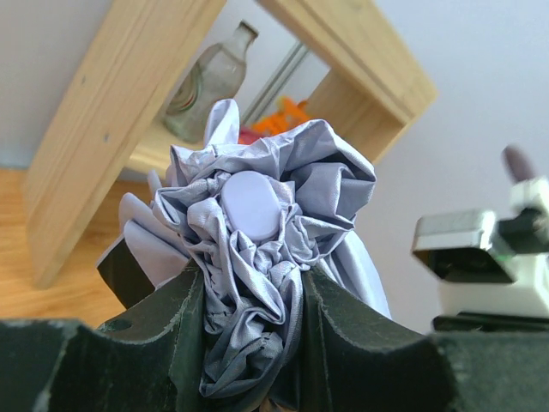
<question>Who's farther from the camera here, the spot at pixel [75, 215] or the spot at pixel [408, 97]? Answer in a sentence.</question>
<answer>Ranking the spot at pixel [75, 215] and the spot at pixel [408, 97] by depth, the farther comes out as the spot at pixel [408, 97].</answer>
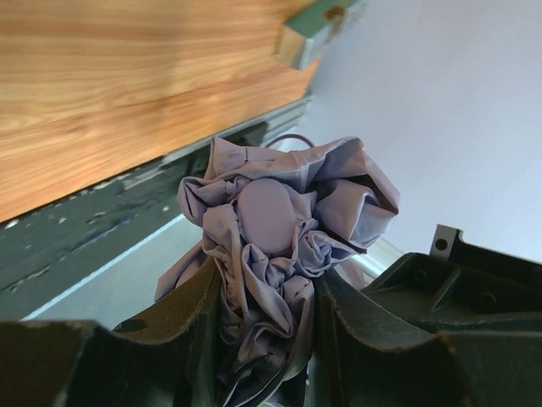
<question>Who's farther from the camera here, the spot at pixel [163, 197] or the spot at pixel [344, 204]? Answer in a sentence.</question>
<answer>Ranking the spot at pixel [163, 197] and the spot at pixel [344, 204] by depth, the farther comes out as the spot at pixel [163, 197].</answer>
